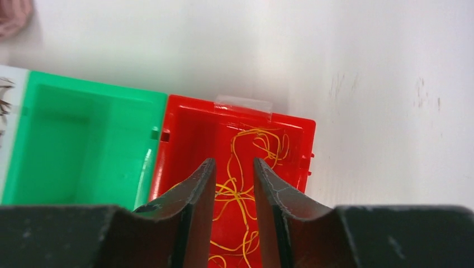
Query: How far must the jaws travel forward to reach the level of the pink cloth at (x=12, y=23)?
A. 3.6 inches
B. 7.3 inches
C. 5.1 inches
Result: B. 7.3 inches
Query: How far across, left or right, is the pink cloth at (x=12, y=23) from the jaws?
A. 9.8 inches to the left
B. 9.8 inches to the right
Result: A. 9.8 inches to the left
